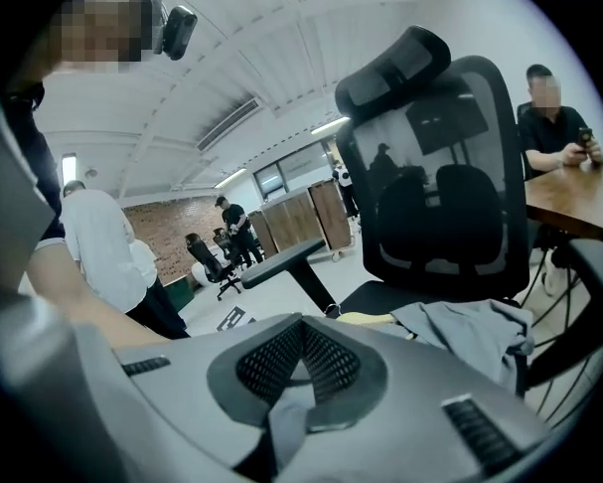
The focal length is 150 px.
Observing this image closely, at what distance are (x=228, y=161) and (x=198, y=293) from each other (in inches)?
129.37

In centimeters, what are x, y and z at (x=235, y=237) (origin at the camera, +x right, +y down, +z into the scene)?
(-127.8, -8.8, 276.9)

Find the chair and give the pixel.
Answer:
(448, 178)

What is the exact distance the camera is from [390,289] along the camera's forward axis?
419 millimetres

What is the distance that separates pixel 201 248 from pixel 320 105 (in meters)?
3.595

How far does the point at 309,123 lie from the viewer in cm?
325.4

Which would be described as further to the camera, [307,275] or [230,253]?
[230,253]

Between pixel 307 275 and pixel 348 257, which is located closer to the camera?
pixel 307 275

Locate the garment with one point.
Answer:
(471,337)

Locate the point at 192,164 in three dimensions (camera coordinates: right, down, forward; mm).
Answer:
(-2304, -1635, 2539)

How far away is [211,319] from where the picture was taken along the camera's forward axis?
1658mm

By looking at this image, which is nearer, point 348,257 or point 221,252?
point 348,257

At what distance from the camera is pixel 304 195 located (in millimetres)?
1713

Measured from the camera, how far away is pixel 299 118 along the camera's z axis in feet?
9.365

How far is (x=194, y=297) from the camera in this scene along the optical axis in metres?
2.628

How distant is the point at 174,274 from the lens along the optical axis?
8.971 feet

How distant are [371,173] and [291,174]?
14.440 ft

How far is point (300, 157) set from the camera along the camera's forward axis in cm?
414.2

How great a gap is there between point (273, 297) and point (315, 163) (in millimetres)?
3887
